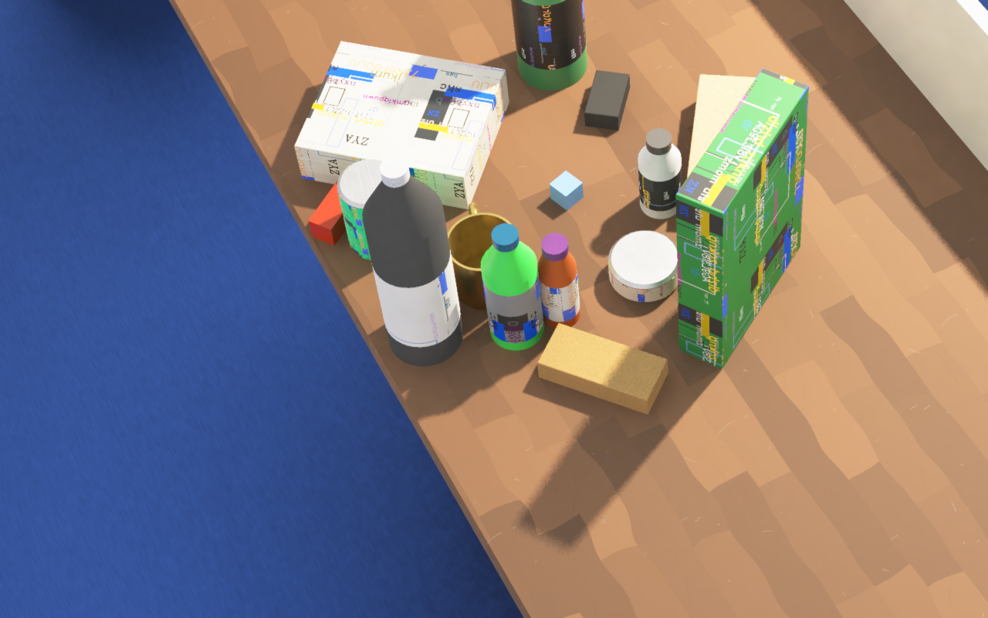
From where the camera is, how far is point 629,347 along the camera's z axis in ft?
8.044

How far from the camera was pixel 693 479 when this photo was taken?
2.381 m

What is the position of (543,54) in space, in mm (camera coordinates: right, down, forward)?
(61, -313, 2668)

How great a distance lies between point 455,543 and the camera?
3424 mm

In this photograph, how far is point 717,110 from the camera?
262.0 cm

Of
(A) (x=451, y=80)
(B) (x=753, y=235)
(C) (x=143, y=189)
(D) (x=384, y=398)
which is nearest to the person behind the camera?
(B) (x=753, y=235)

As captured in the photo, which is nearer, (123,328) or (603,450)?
(603,450)

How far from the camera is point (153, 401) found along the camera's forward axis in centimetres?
362.8

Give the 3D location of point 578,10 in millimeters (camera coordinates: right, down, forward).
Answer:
(103, -363, 2635)

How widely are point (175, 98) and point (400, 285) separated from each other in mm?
1757

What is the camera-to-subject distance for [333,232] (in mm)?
2591

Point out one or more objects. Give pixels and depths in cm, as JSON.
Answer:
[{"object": "bottle", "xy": [558, 282], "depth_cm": 243.6}]

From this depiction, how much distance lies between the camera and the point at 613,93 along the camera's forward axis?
2677 millimetres

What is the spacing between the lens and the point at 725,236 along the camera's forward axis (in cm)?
226.7

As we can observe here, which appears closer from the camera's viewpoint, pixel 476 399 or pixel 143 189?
pixel 476 399

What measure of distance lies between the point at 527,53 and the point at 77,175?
1.482 metres

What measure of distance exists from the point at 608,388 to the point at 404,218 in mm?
318

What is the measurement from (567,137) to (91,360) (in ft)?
4.297
